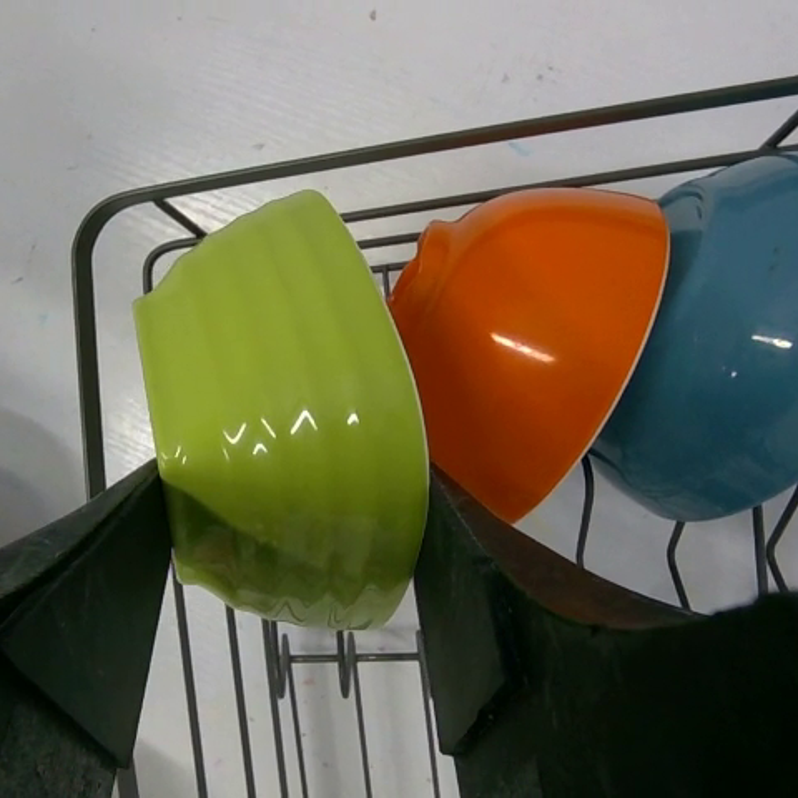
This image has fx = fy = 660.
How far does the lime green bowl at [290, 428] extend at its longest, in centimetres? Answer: 9 centimetres
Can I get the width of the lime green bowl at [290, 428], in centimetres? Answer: 5 centimetres
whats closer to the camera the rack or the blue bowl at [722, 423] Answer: the blue bowl
